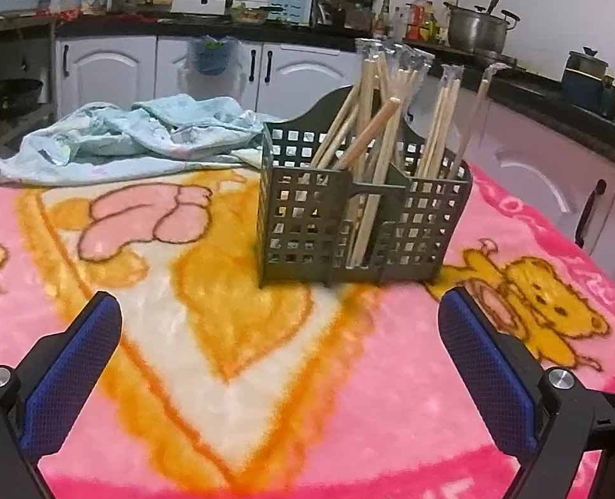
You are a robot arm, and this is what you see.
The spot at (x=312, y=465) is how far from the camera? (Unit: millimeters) 200 millimeters from the camera.
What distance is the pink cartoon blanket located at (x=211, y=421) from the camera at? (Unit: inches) It's roughly 8.4 inches from the lens.
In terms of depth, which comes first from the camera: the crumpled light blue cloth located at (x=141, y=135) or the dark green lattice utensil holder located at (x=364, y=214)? The dark green lattice utensil holder is closest.
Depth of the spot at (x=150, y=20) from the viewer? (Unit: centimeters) Somewhere near 119.5 centimeters.
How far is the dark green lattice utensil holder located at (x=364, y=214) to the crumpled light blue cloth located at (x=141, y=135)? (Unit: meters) About 0.359 meters, straight-line.
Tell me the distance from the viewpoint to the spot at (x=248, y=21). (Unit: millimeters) Somewhere near 1541 millimeters.
